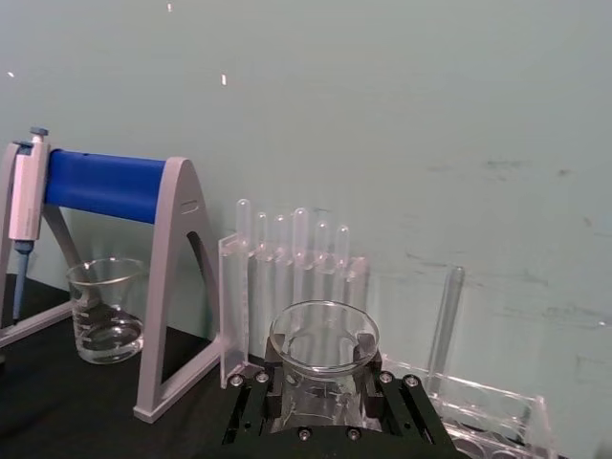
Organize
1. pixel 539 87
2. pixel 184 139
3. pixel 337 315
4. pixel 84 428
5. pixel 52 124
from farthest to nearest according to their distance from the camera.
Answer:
pixel 52 124 → pixel 184 139 → pixel 84 428 → pixel 539 87 → pixel 337 315

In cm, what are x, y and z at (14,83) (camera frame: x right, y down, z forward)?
(-47.0, -23.8, 60.7)

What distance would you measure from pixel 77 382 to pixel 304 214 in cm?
34.7

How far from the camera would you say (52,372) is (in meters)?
0.463

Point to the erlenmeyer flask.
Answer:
(320,367)

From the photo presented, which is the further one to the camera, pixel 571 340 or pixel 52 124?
pixel 52 124

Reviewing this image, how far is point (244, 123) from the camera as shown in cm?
44.1

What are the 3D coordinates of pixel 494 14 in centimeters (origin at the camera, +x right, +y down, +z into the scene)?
(16.0, -18.0, 31.2)

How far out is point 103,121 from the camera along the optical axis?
54.2cm

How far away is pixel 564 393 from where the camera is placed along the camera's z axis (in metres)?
0.360

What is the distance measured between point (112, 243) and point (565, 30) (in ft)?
2.049

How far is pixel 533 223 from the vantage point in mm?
336

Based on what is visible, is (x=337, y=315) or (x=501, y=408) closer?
(x=337, y=315)

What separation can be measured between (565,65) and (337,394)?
0.320m

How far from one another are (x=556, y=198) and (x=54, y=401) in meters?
0.553

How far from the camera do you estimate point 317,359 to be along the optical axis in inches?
6.45

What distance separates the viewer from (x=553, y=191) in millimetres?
324

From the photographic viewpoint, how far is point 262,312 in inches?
19.19
